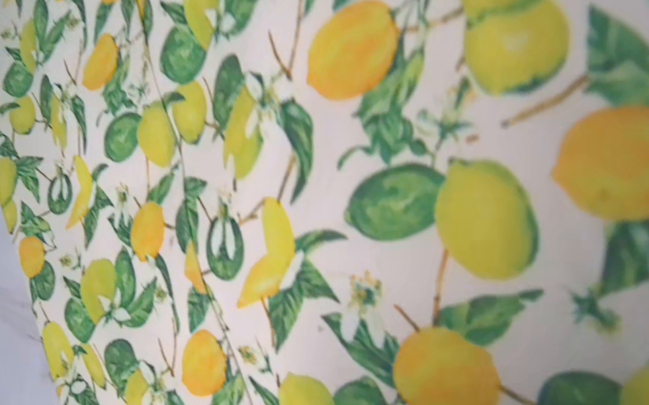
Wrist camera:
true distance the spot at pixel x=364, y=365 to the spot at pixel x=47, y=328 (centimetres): 18.6
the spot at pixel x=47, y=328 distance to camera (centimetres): 21.5
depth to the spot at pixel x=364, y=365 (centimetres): 12.2
